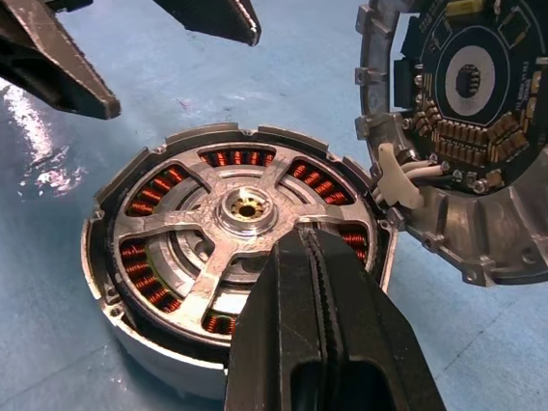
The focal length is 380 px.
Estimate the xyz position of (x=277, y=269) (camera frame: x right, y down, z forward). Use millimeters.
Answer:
(1, 13, 76)

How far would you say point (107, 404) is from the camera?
11.5cm

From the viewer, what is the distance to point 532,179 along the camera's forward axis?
0.252 ft

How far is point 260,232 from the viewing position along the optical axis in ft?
0.39

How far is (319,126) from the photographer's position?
22.1 cm

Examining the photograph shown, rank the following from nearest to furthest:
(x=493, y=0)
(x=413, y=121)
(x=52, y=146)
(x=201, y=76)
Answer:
1. (x=493, y=0)
2. (x=413, y=121)
3. (x=52, y=146)
4. (x=201, y=76)

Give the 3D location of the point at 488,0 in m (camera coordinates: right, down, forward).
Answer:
(0.047, -0.045, 0.082)

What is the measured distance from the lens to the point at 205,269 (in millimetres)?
109

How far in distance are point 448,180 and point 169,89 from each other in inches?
7.60

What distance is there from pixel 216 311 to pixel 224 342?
1.1cm

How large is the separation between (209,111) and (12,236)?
0.405ft

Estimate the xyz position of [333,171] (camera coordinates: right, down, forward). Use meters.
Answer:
(0.022, -0.013, 0.140)

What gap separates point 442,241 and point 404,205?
0.02 metres

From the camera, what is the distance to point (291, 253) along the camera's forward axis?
83 millimetres

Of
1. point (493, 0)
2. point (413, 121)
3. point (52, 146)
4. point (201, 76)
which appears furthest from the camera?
point (201, 76)

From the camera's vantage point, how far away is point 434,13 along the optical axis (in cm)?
9.9

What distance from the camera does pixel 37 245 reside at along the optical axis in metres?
0.15

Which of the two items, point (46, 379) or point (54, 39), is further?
point (46, 379)

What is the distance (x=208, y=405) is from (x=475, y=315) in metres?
0.10

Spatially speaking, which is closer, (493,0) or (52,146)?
(493,0)

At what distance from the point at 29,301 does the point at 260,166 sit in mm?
98

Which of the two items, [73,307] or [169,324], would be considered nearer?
[169,324]

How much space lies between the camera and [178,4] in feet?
0.44
